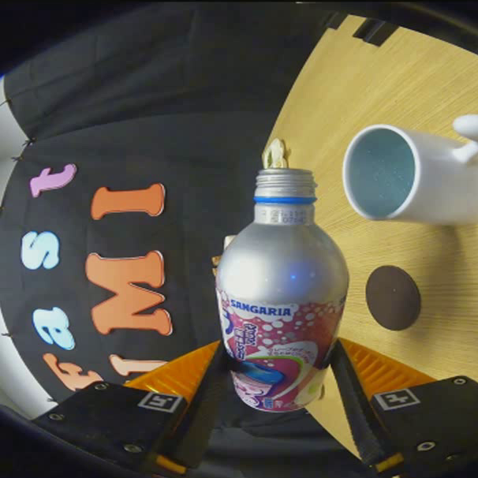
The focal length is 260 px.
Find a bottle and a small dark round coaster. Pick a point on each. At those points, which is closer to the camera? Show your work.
Bottle: pixel (281, 291), depth ≈ 9.4 cm
Small dark round coaster: pixel (393, 297), depth ≈ 21.6 cm
Comparison: 9.4 < 21.6
Answer: bottle
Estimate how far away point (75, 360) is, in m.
0.60
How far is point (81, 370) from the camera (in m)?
0.60
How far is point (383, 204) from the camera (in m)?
0.13
